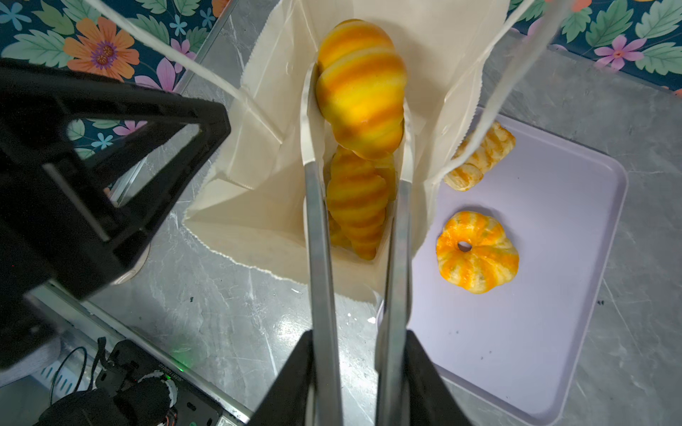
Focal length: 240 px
If the aim is to nudge the striped croissant at <498, 144> so it ends up further from the glossy croissant at <363, 73>, should the gripper contact the striped croissant at <498, 144> on its right or left side from the camera's perspective? Answer in JSON. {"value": "left"}
Cropping steadily from the right border, which object starts losing pixels first: the striped croissant at <498, 144> or the glossy croissant at <363, 73>? Answer in JSON. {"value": "the striped croissant"}
From the middle of the image, which direction, right or left, should a sideways sweep go so that it meets the lilac tray at <501, 340> on its way to the border? Answer in JSON. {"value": "right"}
